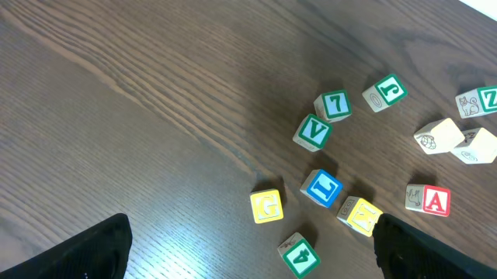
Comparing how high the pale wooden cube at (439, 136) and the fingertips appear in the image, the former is higher.
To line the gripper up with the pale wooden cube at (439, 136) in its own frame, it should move 21.2 cm to the right and 4.8 cm down.
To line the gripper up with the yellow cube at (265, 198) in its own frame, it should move 1.6 cm to the right and 9.8 cm down.
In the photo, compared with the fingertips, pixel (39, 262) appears lower.
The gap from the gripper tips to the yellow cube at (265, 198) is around 17.0 cm.
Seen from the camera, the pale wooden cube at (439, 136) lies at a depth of 28.0 cm.
